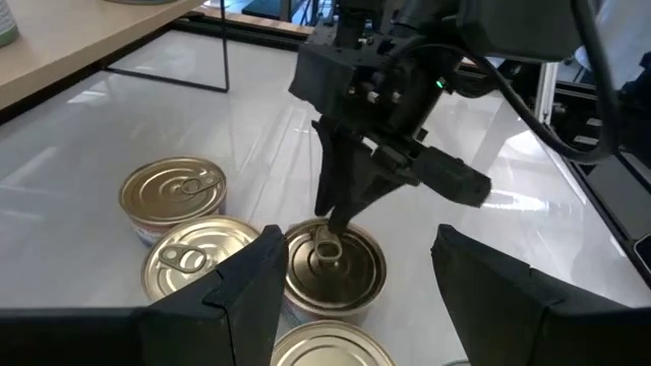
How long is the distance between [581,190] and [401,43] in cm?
38.4

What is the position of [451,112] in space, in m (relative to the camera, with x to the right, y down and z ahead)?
(0.208, -0.126, 0.560)

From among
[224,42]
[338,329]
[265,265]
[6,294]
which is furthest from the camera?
[224,42]

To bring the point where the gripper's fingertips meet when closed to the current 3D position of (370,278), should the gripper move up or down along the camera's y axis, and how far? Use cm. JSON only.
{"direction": "down", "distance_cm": 4.9}

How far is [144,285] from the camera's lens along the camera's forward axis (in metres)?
0.212

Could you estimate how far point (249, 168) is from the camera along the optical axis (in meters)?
0.385

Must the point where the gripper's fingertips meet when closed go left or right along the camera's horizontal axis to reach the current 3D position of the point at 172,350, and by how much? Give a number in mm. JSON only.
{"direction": "left", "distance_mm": 31}

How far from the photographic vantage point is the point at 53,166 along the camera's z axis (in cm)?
34.6

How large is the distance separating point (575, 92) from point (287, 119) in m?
0.585

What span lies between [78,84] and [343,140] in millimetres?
447

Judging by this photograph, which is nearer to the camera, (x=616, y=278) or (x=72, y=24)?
(x=72, y=24)

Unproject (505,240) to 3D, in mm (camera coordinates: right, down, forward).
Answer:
(189, 58, 352)

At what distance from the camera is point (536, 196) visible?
417 mm

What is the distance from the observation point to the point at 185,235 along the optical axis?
0.247 metres

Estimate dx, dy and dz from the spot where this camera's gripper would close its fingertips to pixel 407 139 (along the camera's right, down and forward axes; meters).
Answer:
(0.043, -0.051, 0.115)

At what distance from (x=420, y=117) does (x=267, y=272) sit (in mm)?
182

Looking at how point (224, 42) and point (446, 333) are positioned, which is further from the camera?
point (224, 42)

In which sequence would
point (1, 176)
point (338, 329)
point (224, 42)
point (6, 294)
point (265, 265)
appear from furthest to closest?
point (224, 42), point (1, 176), point (6, 294), point (338, 329), point (265, 265)

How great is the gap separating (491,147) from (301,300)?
0.398m

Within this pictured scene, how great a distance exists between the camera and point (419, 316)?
0.272m

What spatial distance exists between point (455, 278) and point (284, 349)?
144mm

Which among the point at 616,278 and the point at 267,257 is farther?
the point at 616,278

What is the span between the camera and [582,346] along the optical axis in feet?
0.164

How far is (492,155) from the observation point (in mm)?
477

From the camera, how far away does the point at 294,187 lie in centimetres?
37.0

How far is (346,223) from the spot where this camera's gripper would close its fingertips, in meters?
0.160

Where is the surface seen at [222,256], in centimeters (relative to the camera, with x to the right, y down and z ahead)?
(-7.7, 5.1, 23.8)
